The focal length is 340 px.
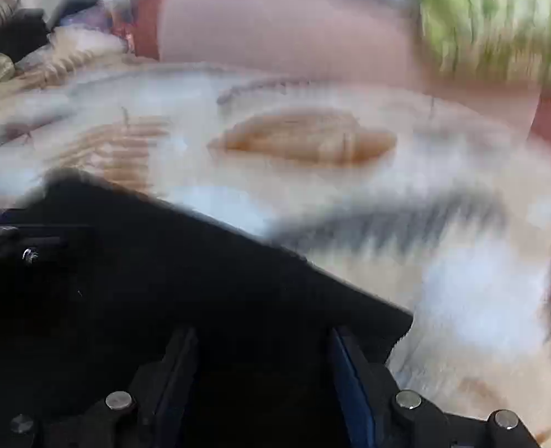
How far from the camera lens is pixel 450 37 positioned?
34.3cm

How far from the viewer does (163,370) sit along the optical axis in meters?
0.084

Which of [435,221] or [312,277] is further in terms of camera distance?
[435,221]

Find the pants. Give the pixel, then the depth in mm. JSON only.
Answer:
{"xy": [171, 274], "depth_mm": 136}

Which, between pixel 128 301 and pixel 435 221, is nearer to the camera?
pixel 128 301

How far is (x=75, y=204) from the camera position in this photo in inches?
6.09

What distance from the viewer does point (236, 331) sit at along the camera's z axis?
0.124 m

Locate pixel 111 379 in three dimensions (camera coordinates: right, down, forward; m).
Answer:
(-0.061, 0.058, 0.108)

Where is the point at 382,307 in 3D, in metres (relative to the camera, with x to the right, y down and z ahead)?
(0.045, 0.034, 0.133)

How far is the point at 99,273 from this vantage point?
134mm

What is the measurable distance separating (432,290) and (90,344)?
0.527 feet

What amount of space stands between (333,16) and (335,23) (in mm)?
11

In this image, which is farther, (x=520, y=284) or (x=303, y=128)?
(x=303, y=128)

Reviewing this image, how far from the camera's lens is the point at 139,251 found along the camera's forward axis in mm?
141

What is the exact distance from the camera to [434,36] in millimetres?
358

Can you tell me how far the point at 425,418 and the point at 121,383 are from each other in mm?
103

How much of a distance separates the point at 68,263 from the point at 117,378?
5.8 cm

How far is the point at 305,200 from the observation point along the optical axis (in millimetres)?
229
